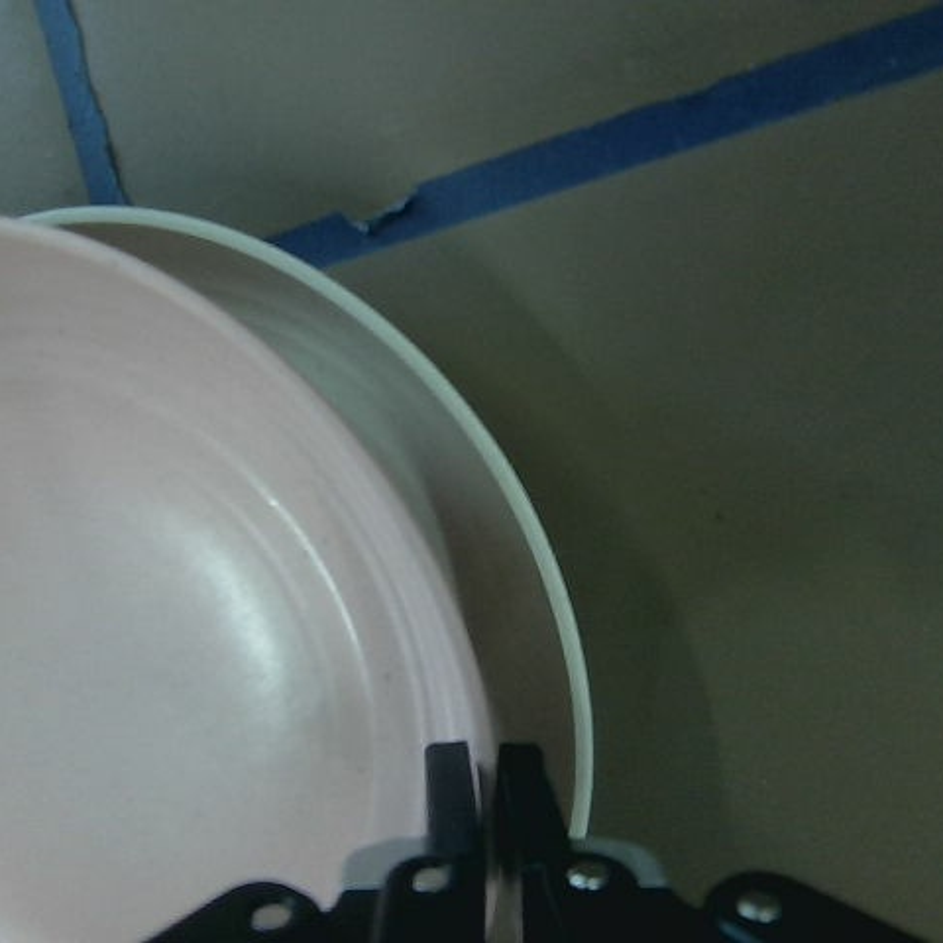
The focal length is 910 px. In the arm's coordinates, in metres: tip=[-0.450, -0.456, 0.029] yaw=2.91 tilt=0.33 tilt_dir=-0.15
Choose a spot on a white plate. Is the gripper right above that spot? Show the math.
White plate: pixel (126, 649)
Going straight down, the gripper lands at: (527, 715)
Error right in the picture ≈ -0.079 m
Error up in the picture ≈ 0.018 m
Picture right, in the arm's axes = (cos(yaw), sin(yaw)) = (cos(2.91), sin(2.91)) = (-0.973, 0.230)
Picture up, in the arm's axes = (-sin(yaw), cos(yaw)) = (-0.230, -0.973)
Move = error right × picture right + error up × picture up = -0.079 × (-0.973, 0.230) + 0.018 × (-0.230, -0.973) = (0.073, -0.036) m
New position = tip + move = (-0.450, -0.456) + (0.073, -0.036) = (-0.377, -0.492) m
Length of the move = √(0.073² + (-0.036)²) = 0.081 m
Lined up (within 0.02 m)? 0.081 ≥ 0.02, so no
